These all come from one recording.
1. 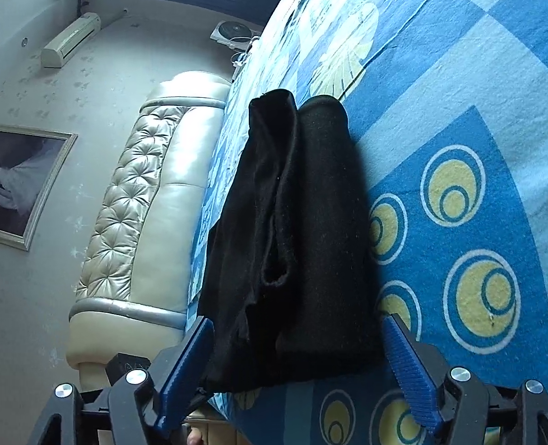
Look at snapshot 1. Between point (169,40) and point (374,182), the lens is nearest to point (374,182).
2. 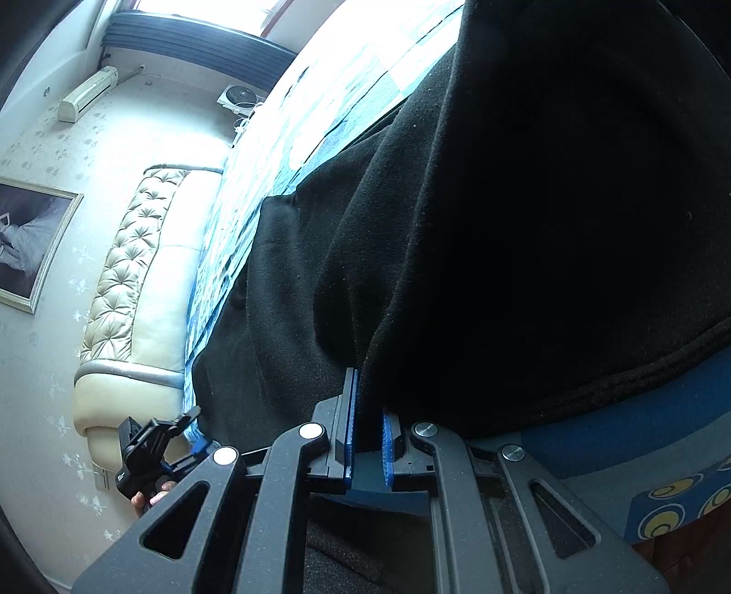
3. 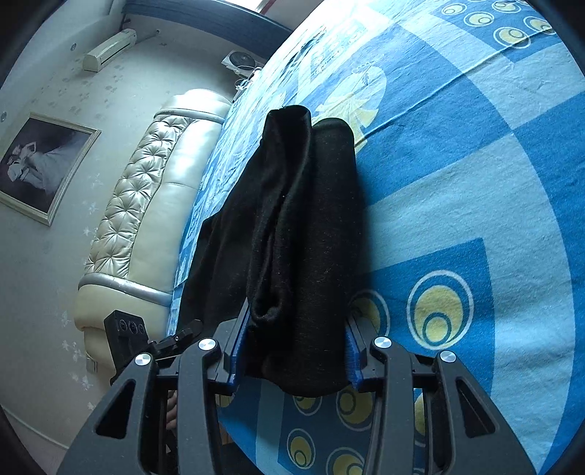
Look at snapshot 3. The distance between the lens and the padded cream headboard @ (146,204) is 106.0 centimetres.
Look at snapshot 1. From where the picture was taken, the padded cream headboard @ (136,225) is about 123.5 centimetres away.
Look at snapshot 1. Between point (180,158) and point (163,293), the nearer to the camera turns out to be point (163,293).
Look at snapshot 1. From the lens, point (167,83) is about 166.5 centimetres away.
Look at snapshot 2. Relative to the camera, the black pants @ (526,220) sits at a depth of 8.0 centimetres.
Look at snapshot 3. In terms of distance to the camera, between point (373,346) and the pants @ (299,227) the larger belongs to the pants @ (299,227).
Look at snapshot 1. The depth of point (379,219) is 15.4 centimetres.
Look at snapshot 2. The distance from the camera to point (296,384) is 15.4 centimetres.
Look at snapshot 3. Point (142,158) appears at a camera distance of 112.6 centimetres.
